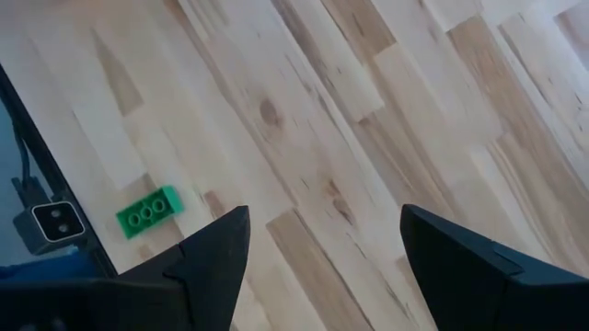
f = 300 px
the surface at column 509, row 129 distance from viewpoint: 29.9 cm
the surface at column 250, row 180 camera depth: 32.8 cm
larger camera distance the surface at column 458, row 282 or the surface at column 297, row 26: the surface at column 297, row 26
the surface at column 104, row 201 depth: 34.6 cm
